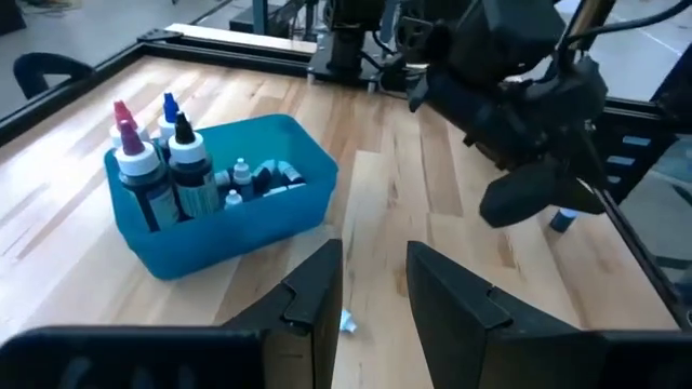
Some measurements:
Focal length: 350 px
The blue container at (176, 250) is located 8.7 in from the end effector's fingertips.
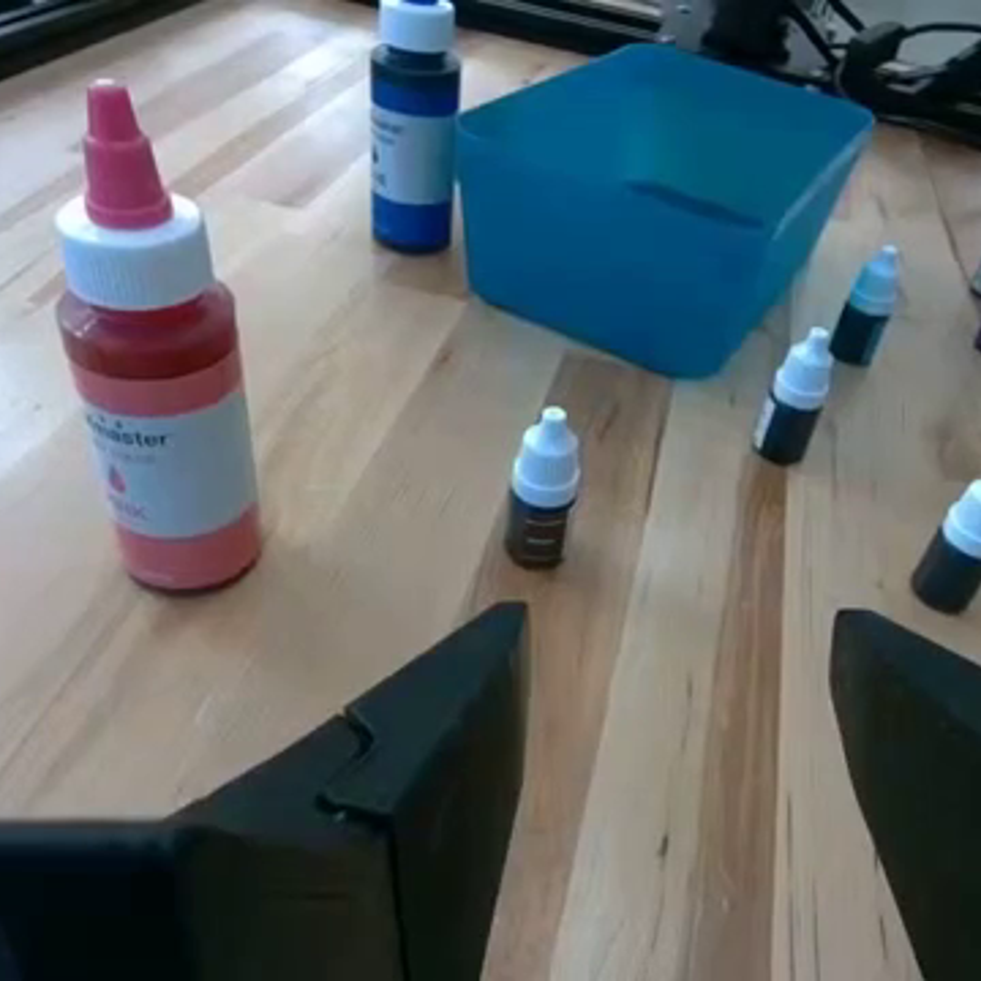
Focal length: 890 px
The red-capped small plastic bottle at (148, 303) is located 5.3 in from the end effector's fingertips.
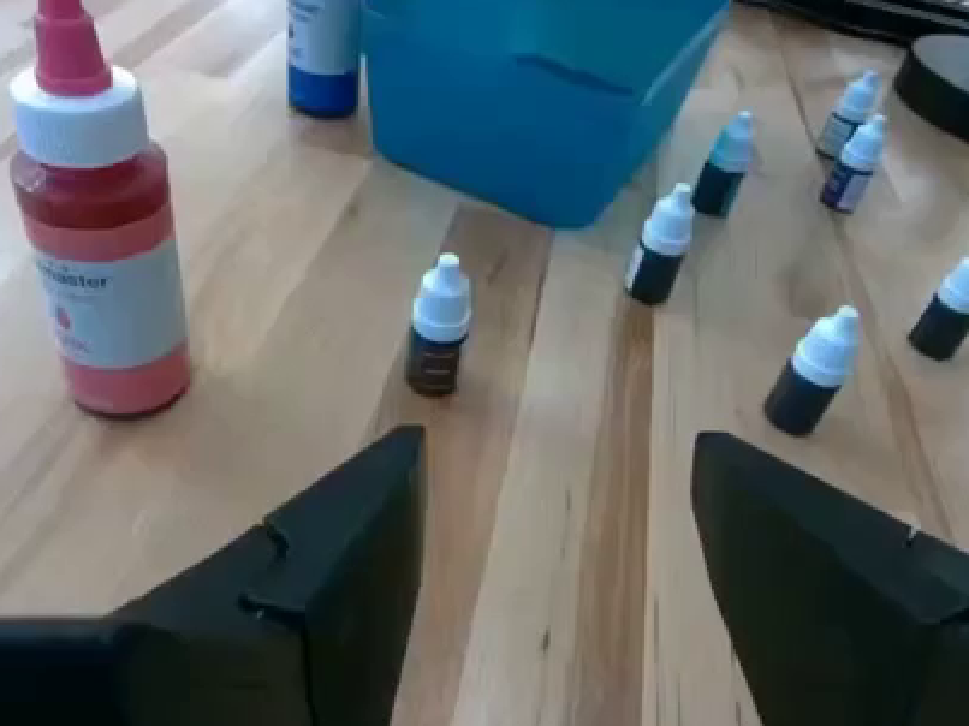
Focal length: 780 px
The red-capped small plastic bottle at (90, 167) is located 5.3 in from the end effector's fingertips.
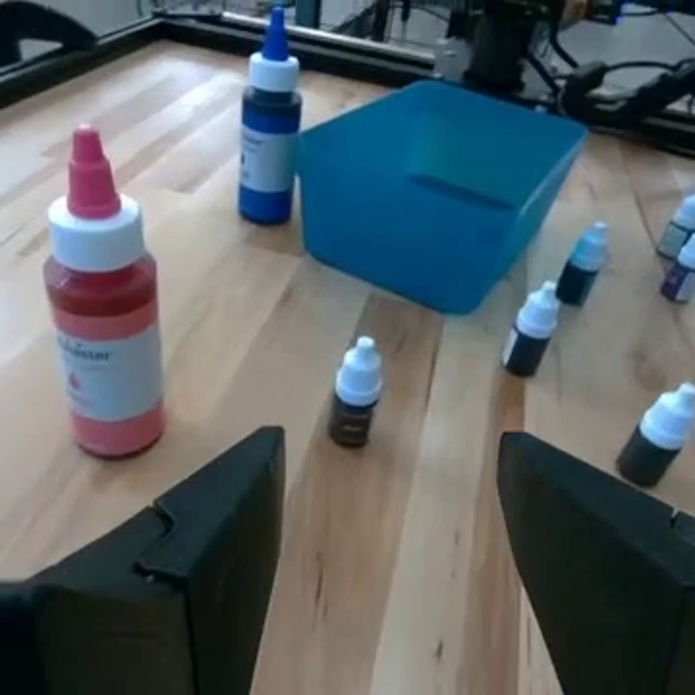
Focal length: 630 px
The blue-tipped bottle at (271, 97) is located 11.3 in from the end effector's fingertips.
